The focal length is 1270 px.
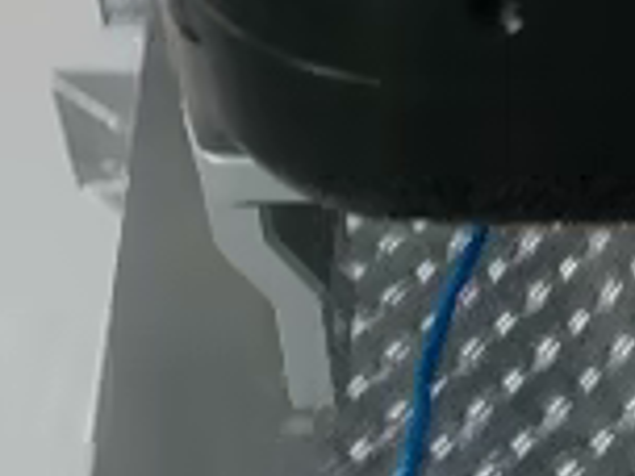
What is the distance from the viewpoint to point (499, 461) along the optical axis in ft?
1.002

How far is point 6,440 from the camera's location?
0.320 m

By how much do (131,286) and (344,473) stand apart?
0.085 m

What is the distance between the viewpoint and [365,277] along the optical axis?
0.350 meters

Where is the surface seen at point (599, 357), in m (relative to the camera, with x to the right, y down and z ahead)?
(0.074, 0.031, 0.326)

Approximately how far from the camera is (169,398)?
0.324 m

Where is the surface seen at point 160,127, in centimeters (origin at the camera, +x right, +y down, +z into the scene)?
(-4.7, -3.3, 39.7)

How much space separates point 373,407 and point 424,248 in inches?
2.25

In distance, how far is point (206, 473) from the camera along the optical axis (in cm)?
30.8

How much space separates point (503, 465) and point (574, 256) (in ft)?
0.245

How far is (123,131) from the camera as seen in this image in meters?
0.418

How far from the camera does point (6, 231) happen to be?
375 mm

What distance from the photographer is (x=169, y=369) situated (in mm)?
331

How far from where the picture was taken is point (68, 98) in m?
0.429

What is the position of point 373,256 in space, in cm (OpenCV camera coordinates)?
(1.6, 0.5, 35.5)

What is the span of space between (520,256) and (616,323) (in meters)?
0.035

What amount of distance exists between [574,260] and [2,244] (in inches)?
6.33

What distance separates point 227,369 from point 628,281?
112 millimetres
